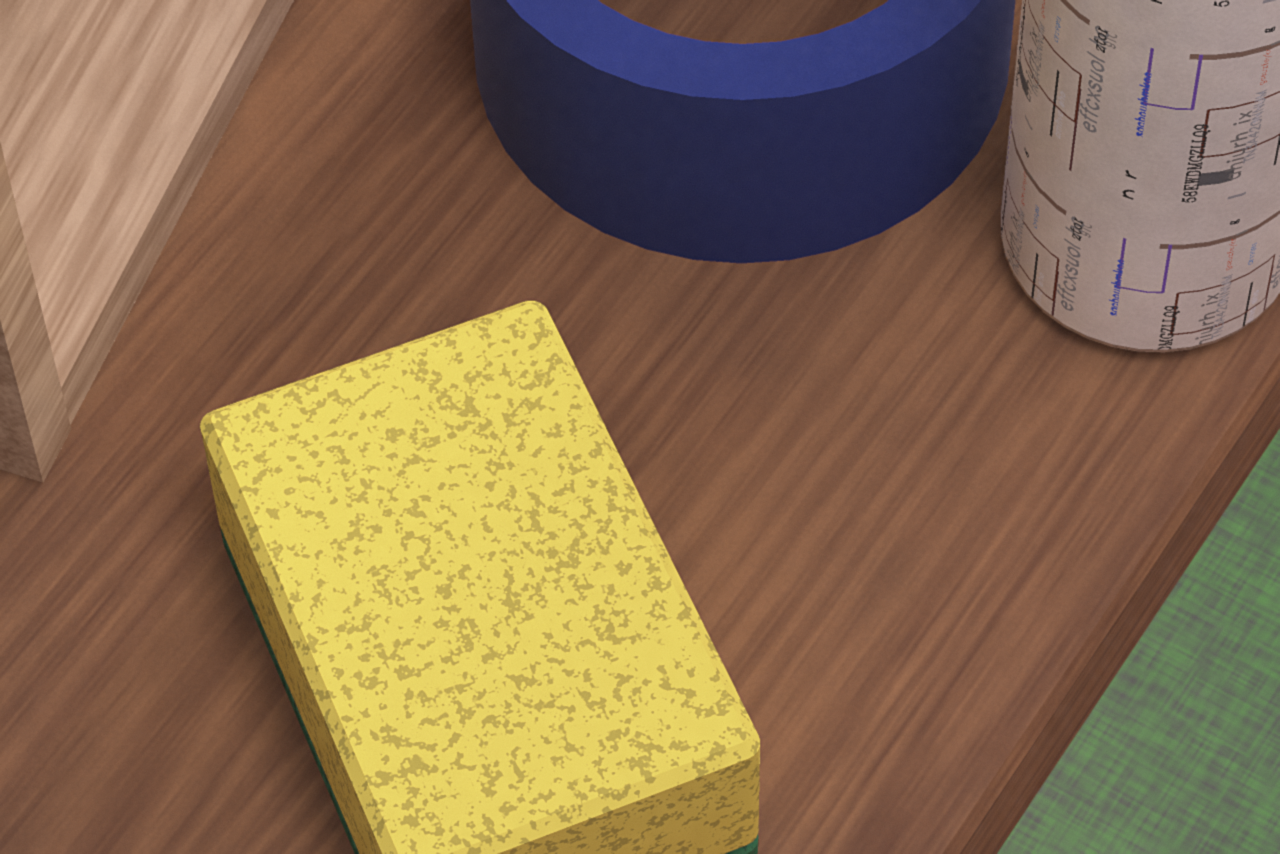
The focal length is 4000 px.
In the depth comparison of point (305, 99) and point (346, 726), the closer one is point (346, 726).
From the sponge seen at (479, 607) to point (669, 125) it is 102 millimeters.
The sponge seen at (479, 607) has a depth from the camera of 638 millimeters.
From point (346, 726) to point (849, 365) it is 131 millimeters.
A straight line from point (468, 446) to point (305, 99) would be 115 millimeters long.
